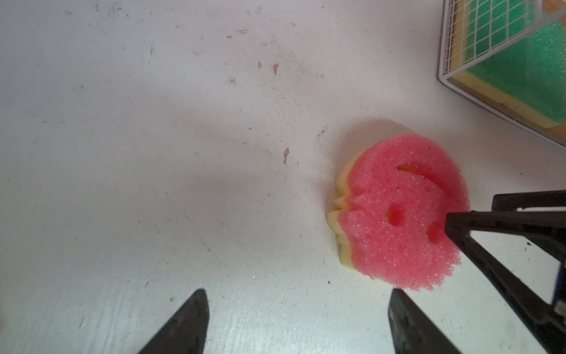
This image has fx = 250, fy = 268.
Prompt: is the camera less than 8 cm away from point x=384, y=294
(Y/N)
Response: N

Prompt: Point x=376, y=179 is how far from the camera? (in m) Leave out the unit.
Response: 0.171

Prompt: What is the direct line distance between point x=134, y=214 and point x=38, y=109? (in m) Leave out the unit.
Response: 0.075

